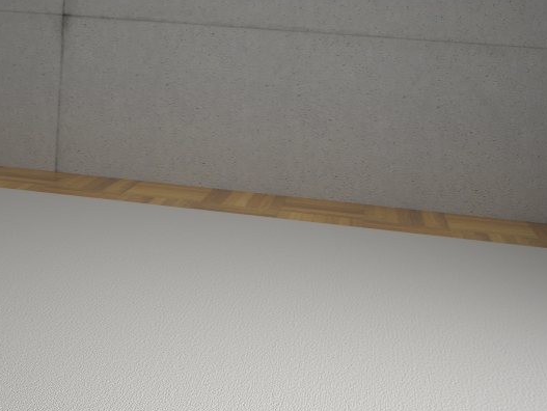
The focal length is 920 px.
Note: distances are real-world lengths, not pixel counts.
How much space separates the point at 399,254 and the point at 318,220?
76 centimetres

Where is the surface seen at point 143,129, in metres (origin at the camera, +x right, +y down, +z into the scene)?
(-0.88, -0.52, 6.16)

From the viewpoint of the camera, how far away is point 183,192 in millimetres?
5958

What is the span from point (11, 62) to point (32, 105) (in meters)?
0.33

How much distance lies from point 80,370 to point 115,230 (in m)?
1.89

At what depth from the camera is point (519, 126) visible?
233 inches

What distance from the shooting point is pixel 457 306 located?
4053mm

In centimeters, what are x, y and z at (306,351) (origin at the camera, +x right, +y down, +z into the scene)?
(11, 51, 334)

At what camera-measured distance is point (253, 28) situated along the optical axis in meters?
5.95

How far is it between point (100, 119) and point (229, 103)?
0.91m

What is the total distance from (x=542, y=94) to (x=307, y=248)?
80.1 inches

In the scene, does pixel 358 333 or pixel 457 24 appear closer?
pixel 358 333

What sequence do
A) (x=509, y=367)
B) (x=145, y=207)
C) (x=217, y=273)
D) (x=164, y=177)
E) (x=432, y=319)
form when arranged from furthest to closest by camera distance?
(x=164, y=177), (x=145, y=207), (x=217, y=273), (x=432, y=319), (x=509, y=367)

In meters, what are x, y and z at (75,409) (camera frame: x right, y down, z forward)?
(-0.58, 0.59, 2.67)

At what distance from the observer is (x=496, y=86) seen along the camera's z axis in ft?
19.3

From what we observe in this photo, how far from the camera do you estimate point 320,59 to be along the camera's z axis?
234 inches

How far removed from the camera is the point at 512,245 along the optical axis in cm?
530

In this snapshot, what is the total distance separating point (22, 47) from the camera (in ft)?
20.2

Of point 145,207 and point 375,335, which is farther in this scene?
point 145,207

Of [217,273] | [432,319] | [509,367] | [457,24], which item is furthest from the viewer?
[457,24]

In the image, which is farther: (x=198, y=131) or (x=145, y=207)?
(x=198, y=131)

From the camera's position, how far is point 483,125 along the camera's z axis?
592 centimetres

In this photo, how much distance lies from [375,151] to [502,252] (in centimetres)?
124
